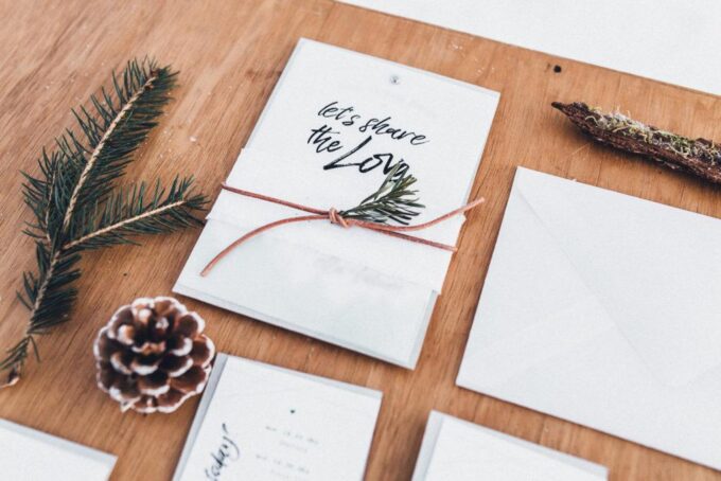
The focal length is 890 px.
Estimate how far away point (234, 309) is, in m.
0.483
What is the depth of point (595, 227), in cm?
49.7
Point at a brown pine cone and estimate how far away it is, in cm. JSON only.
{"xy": [153, 355], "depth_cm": 43.6}
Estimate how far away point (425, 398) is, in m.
0.468
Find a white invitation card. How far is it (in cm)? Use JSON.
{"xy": [339, 170], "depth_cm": 51.2}
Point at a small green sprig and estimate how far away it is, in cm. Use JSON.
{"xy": [389, 201], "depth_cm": 48.7}
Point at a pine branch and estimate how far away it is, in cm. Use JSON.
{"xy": [139, 215], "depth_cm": 49.5}
